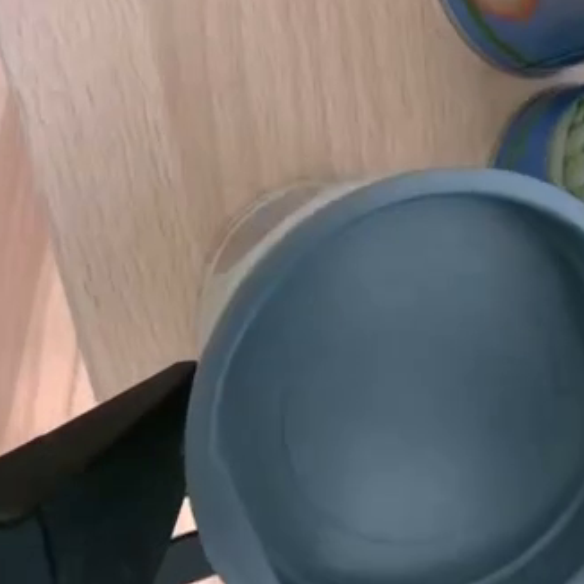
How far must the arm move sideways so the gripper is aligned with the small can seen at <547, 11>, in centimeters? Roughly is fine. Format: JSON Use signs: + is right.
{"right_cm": 4}
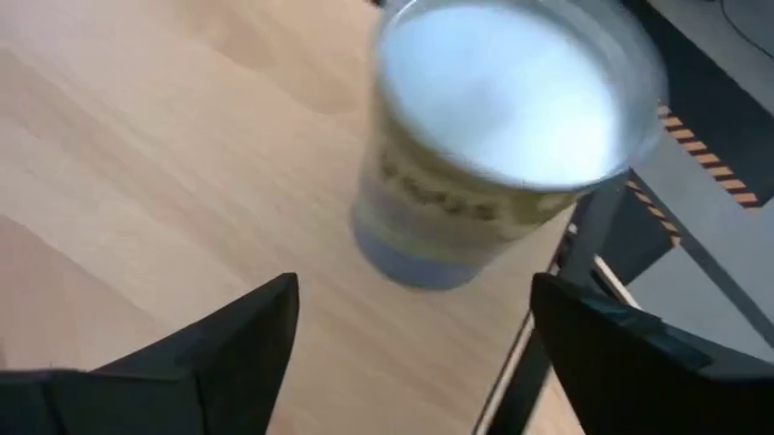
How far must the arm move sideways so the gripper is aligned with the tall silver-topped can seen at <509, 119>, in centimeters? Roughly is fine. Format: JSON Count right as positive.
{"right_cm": 2}
